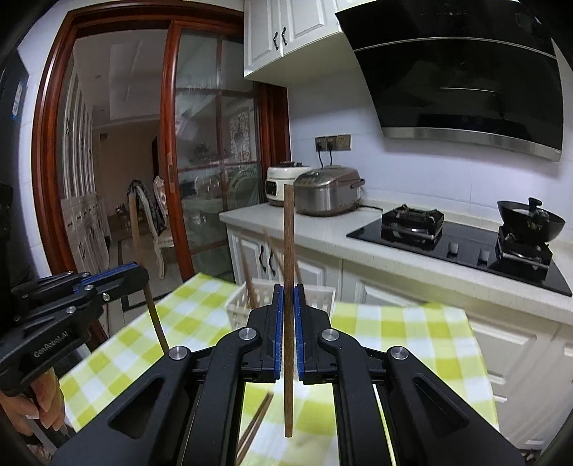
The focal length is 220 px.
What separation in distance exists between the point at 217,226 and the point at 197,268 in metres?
0.310

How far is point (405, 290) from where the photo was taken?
539 millimetres

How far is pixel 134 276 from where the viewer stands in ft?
0.427

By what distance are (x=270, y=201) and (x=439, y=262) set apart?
3.280ft

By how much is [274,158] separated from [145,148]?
4.530m

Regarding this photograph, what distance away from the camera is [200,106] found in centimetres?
110.6

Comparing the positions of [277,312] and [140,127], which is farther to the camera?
[140,127]

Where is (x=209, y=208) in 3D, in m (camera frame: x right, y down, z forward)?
(-0.496, -0.182, 1.326)

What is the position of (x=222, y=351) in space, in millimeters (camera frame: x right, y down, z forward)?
(-23, 40, 68)

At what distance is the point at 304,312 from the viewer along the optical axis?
0.096 m

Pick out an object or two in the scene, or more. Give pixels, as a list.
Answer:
- glass door (211, 179)
- white slotted utensil basket (246, 305)

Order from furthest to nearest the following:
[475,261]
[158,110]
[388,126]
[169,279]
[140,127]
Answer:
[140,127], [158,110], [169,279], [388,126], [475,261]

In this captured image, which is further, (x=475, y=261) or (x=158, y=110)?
(x=158, y=110)

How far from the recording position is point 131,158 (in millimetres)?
3985

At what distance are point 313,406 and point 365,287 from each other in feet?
1.452

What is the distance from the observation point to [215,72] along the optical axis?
1.087 m

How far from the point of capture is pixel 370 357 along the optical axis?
73 millimetres

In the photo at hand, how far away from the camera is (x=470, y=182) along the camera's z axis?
724 mm
